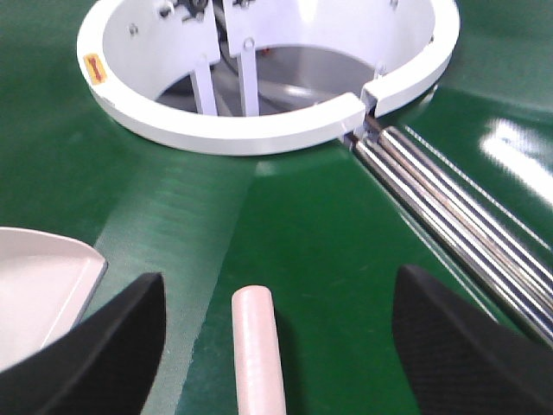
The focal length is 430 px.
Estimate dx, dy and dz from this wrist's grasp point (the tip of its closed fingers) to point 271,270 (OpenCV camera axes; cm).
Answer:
(-0.5, 5.8, 35.8)

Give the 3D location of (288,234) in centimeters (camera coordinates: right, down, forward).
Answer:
(1.4, 5.1, 50.8)

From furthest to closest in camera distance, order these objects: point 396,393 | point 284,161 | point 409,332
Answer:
point 284,161 → point 396,393 → point 409,332

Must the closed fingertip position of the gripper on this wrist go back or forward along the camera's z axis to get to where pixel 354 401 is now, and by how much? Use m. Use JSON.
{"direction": "forward", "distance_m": 0.270}

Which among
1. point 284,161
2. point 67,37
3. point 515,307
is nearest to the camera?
point 515,307

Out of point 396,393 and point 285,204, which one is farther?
point 285,204

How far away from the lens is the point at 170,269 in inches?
18.95

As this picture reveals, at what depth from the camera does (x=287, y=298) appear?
456 mm

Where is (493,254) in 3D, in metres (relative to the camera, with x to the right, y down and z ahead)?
(0.246, 0.071, 0.486)

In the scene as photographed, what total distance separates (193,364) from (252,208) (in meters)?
0.194

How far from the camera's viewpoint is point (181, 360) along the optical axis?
0.418 metres

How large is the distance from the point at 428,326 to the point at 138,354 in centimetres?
6.6

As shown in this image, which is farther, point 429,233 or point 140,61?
point 140,61

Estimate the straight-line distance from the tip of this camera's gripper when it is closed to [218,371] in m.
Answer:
0.327

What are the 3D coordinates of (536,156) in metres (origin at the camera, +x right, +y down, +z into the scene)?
(0.353, -0.049, 0.586)

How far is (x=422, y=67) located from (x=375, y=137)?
0.452 feet

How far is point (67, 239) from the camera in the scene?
47.1cm

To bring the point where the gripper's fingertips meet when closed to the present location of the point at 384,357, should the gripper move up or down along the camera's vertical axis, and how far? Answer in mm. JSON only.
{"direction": "down", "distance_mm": 131}

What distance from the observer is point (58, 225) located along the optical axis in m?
0.520

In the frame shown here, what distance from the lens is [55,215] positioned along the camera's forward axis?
0.530 metres

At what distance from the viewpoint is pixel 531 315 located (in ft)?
1.443

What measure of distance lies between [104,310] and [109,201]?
19.08 inches

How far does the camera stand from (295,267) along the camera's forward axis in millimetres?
480

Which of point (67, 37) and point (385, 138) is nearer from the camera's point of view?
point (385, 138)

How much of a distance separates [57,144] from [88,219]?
0.504 ft

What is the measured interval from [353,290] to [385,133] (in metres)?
0.255

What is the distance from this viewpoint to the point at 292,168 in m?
0.573
